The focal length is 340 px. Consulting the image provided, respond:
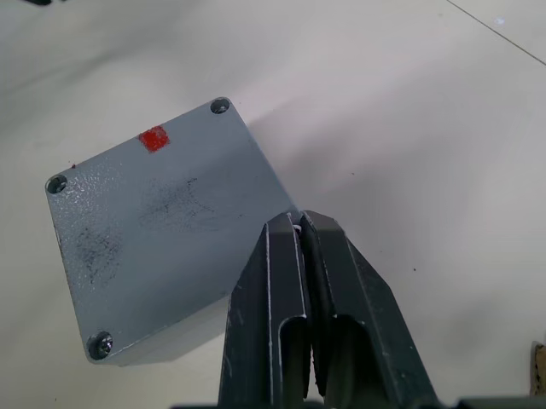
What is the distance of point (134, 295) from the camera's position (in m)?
0.104

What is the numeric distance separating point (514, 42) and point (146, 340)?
0.865ft

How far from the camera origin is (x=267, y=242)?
0.081m

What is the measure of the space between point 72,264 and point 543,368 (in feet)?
0.588

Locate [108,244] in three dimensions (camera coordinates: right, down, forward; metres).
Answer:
(-0.055, 0.015, 0.112)

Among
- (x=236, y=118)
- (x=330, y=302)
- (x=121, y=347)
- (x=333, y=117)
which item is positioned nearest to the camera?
(x=330, y=302)

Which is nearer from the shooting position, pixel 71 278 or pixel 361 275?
pixel 361 275

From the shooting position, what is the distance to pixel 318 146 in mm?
184

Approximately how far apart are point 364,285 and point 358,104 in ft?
0.506

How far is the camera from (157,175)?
0.404 ft

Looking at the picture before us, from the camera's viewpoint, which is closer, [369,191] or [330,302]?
[330,302]

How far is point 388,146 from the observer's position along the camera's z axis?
0.181 m

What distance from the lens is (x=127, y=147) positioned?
131 millimetres

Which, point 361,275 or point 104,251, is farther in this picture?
point 104,251

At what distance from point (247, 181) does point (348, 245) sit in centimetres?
5.4

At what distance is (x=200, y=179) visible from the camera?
0.121 meters

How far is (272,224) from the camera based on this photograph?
0.094 m

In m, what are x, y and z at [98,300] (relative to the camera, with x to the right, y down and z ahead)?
(-0.055, 0.031, 0.104)

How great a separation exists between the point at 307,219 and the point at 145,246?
0.182 ft

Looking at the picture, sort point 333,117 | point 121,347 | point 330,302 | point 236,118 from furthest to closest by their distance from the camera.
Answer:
point 333,117 > point 236,118 > point 121,347 > point 330,302

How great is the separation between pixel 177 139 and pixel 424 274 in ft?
0.395

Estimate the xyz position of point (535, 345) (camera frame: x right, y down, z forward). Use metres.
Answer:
(0.108, 0.059, 0.134)

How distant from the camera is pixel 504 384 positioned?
0.129 metres
